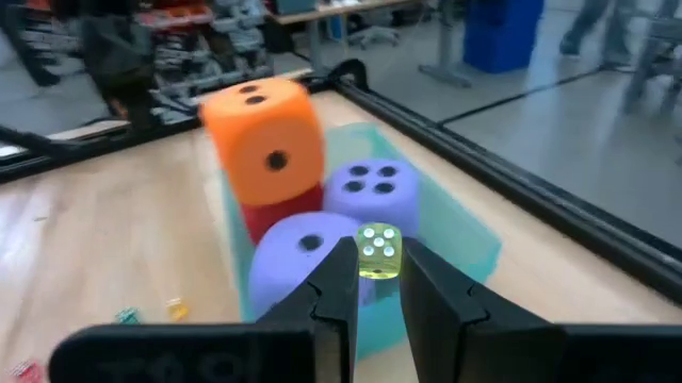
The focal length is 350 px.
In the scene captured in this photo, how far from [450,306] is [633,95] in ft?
9.075

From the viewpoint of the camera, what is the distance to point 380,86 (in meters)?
2.904

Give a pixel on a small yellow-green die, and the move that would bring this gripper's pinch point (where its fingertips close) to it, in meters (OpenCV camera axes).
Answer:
[375,253], offset (0.000, 0.000, -0.002)

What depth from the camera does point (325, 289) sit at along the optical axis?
2.80 inches

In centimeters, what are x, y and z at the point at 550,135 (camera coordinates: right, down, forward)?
(120.5, -33.3, 199.7)

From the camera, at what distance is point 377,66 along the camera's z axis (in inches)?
131.14

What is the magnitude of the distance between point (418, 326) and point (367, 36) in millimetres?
3986

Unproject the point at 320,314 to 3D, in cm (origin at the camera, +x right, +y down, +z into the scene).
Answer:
(-0.4, 2.2, 6.1)

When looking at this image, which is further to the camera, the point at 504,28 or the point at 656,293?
the point at 504,28

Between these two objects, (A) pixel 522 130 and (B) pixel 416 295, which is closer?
(B) pixel 416 295

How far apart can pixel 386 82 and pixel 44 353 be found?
9.660 ft

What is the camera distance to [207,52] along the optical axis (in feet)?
6.629

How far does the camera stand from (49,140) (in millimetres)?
567

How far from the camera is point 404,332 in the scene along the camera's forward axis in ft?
0.864

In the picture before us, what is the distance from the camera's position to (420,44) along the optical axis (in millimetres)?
3709

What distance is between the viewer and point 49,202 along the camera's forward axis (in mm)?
492

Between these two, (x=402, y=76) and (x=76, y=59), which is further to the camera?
(x=402, y=76)

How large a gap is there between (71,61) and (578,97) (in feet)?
9.192
